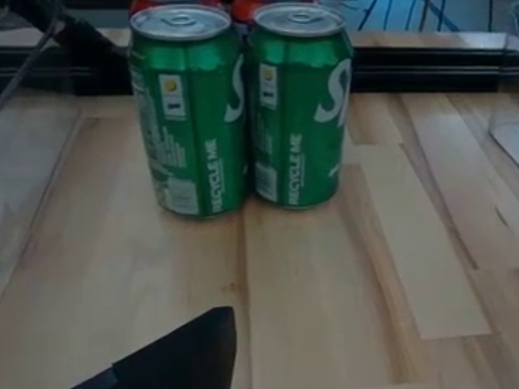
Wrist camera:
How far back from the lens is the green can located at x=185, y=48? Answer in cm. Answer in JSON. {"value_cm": 25.4}
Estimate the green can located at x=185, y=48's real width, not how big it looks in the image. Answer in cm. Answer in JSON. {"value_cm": 6.0}
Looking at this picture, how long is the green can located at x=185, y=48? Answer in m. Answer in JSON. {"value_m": 0.125}
